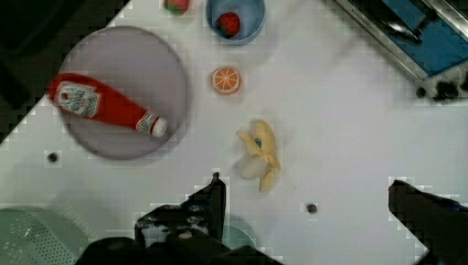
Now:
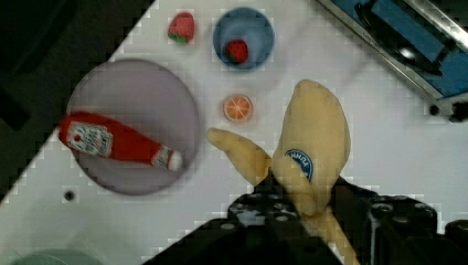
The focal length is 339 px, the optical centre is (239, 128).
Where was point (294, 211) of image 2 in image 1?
on the gripper
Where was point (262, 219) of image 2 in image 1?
on the gripper
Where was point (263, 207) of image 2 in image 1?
on the gripper
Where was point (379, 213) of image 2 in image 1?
on the gripper
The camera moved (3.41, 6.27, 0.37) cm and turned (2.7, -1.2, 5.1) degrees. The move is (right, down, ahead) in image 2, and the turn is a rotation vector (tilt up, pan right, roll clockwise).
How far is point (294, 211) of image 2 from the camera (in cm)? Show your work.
Match in image 1: it moves with the camera, so can't triangulate
Estimated depth ≈ 12.6 cm
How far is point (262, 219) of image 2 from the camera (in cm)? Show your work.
Match in image 1: it moves with the camera, so can't triangulate
Estimated depth ≈ 11.4 cm
